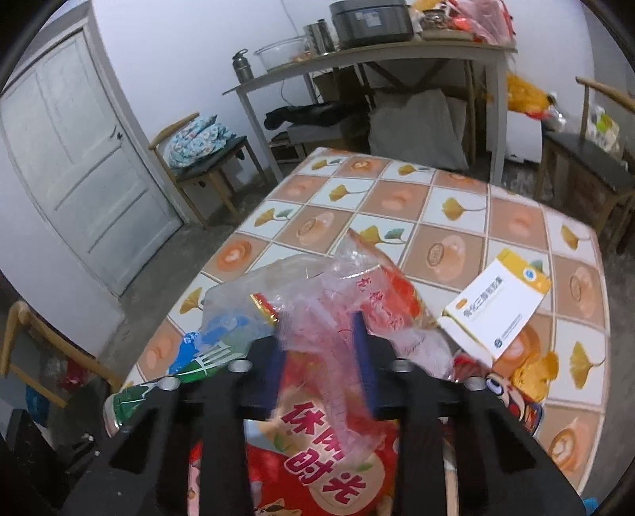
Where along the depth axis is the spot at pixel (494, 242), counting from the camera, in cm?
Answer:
That's 26.2cm.
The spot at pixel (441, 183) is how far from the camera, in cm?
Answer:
About 37.1cm.
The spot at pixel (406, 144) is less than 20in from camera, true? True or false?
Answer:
False
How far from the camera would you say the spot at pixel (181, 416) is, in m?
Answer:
The spot at pixel (181, 416) sits about 0.056m away.
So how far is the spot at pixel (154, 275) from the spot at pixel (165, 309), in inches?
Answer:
About 15.8in.
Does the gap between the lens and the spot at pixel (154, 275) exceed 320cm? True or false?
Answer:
False
